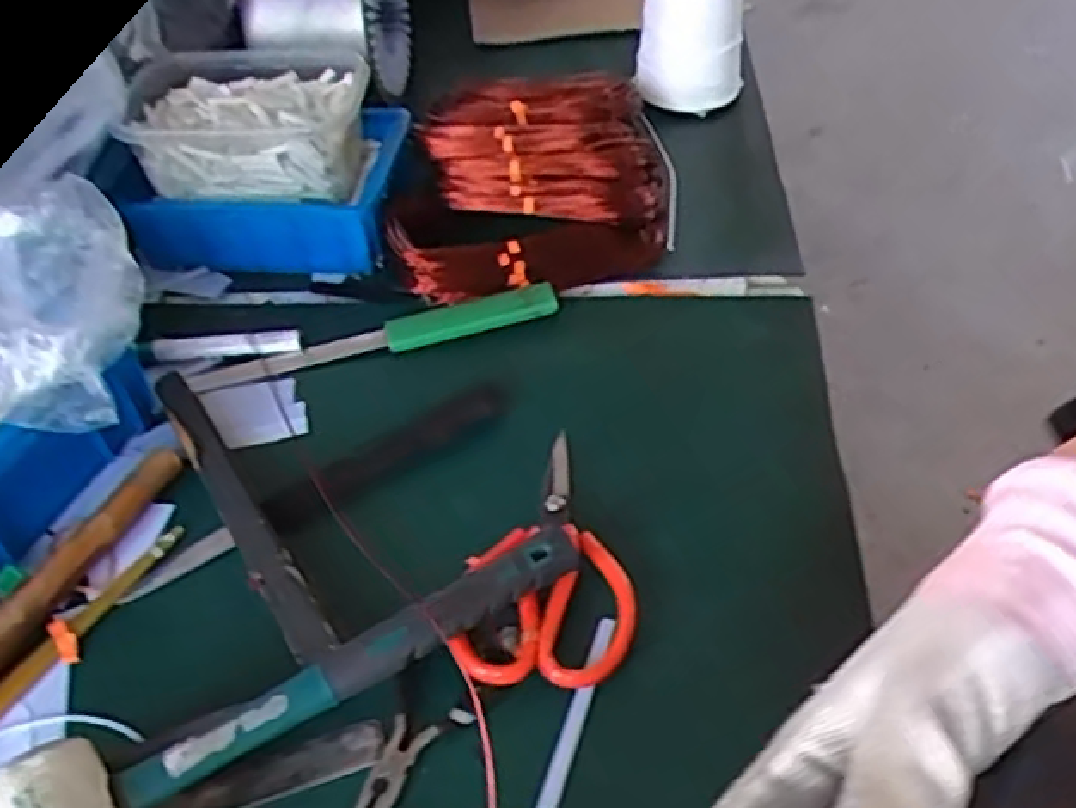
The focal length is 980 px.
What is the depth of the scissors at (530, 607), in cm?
52.6
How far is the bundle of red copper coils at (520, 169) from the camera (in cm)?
74.2
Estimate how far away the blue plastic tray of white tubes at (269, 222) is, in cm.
70.4
